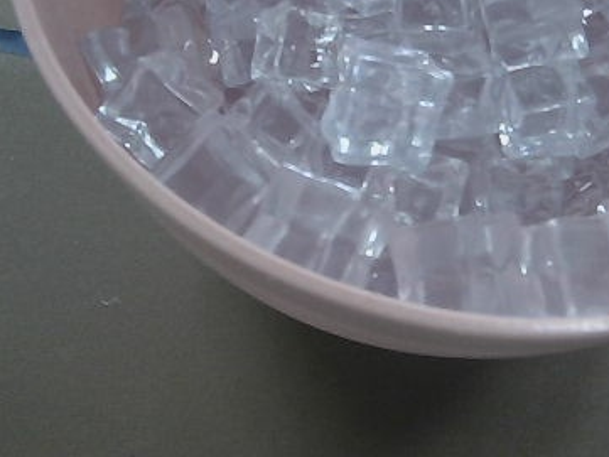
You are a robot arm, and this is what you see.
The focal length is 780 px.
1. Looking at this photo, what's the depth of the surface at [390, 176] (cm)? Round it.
I'd estimate 18 cm.
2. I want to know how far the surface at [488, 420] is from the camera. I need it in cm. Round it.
Close to 22 cm.
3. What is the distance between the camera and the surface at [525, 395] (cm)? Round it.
That's 22 cm.
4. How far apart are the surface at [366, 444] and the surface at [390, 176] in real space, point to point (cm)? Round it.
They're about 8 cm apart.
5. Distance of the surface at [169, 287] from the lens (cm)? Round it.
Estimated at 23 cm.
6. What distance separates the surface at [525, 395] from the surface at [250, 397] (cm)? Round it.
About 8 cm, straight-line.
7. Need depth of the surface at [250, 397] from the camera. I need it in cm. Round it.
The surface at [250, 397] sits about 22 cm away.
